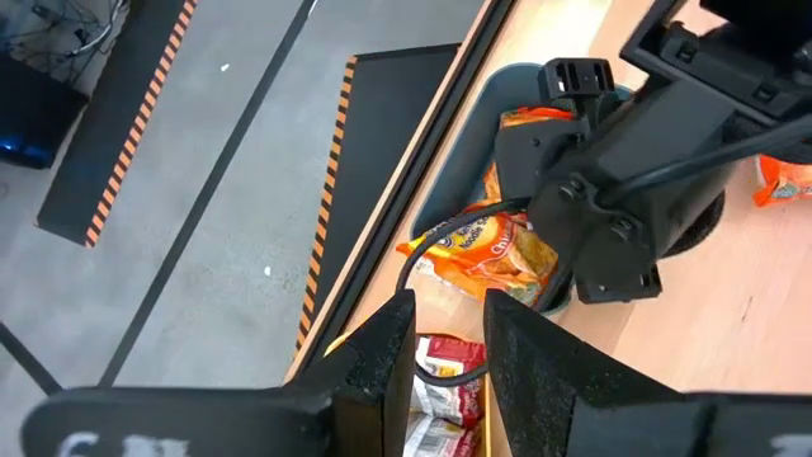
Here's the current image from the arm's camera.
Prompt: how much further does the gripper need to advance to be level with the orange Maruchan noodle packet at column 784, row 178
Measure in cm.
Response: 20.3

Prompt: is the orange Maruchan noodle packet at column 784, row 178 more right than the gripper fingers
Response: yes

